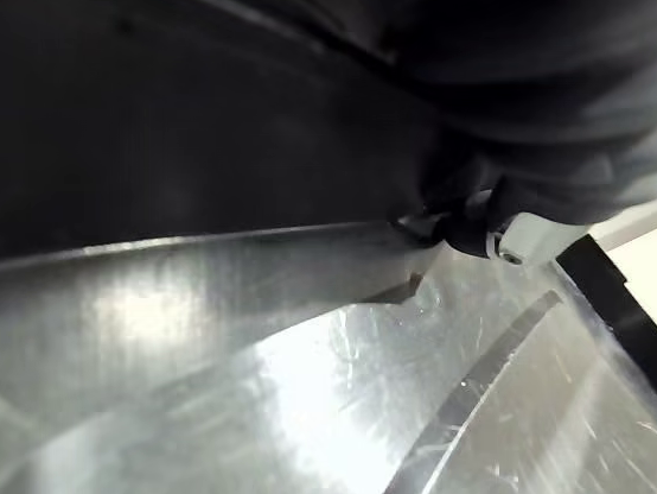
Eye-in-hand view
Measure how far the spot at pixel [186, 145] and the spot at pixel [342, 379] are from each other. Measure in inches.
about 2.3 in
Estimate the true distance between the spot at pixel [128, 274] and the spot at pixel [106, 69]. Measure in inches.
about 1.3 in
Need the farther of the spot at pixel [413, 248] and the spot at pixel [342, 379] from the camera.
the spot at pixel [413, 248]
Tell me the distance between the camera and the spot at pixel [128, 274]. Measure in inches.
about 2.7 in
